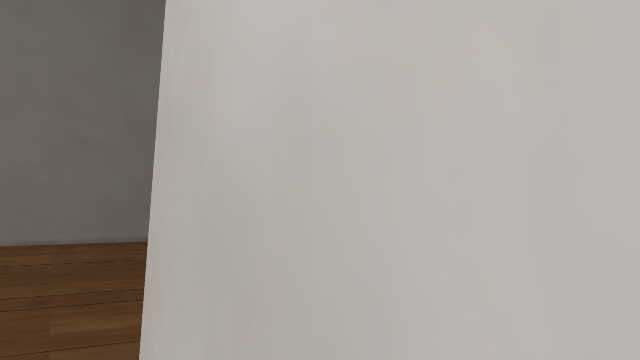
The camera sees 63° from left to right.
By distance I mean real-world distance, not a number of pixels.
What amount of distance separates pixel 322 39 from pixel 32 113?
332.1 centimetres

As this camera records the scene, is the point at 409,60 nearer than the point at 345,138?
Yes

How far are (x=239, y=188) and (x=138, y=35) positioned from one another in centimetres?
319.0

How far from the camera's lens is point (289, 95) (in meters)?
0.267

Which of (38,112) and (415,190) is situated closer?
(415,190)

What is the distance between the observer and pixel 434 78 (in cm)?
16.7

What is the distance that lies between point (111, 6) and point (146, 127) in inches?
29.69

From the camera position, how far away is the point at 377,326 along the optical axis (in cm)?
19.3

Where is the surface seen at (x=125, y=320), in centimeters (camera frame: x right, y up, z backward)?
(-98.0, -70.8, -263.5)

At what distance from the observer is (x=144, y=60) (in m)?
3.263

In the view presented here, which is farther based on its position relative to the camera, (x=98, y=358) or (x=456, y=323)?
(x=98, y=358)

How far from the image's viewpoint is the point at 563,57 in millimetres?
125

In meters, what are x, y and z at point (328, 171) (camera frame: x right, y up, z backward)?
(0.004, 0.004, -0.229)

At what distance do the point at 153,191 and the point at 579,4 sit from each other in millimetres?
541

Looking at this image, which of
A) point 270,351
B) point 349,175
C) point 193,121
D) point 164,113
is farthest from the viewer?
point 164,113

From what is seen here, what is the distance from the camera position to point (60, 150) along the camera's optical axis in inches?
125.96

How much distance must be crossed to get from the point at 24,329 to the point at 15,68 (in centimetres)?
147.7

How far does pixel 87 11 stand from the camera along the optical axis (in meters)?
3.049

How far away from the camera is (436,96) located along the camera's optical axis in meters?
0.166

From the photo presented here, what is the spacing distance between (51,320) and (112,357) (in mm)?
442

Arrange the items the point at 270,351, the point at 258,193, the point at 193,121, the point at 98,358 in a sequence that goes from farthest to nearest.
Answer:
the point at 98,358 → the point at 193,121 → the point at 258,193 → the point at 270,351

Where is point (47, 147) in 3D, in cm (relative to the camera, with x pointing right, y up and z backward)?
(-164.8, 19.7, -316.3)

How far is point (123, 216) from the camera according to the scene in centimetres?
348.6
